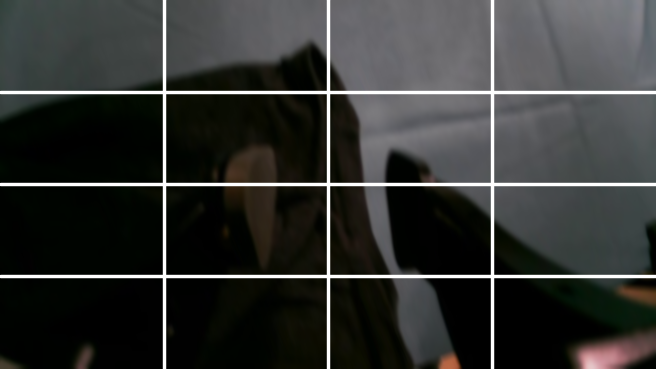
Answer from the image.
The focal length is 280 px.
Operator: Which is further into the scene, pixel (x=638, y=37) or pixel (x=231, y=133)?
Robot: pixel (x=638, y=37)
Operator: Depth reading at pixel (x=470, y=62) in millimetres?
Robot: 260
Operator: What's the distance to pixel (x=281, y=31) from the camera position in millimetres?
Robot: 220
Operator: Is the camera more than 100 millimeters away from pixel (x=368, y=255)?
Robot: yes
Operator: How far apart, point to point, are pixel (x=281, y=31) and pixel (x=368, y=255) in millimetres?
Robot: 183
